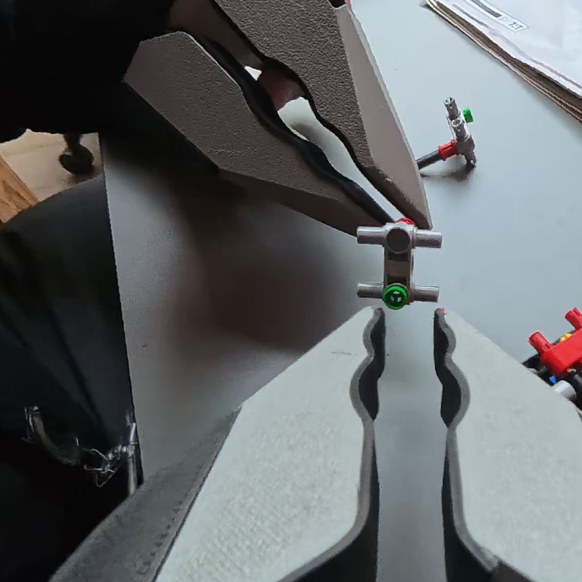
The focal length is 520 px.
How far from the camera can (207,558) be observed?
0.069m

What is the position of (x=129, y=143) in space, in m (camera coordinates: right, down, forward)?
(-0.077, -0.072, 0.303)

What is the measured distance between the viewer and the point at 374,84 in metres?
0.157

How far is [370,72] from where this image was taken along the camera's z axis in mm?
156

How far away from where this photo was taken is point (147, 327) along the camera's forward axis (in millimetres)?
225

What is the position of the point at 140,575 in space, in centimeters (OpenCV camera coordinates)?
(-1.9, 3.7, 6.9)

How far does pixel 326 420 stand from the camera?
9.2 cm

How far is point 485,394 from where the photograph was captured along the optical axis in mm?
93

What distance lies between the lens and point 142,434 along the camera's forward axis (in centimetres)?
19.5

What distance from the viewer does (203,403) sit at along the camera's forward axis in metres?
0.197

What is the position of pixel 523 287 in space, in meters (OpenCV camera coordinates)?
(0.093, -0.002, 0.197)

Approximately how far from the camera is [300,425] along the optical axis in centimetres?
9.2
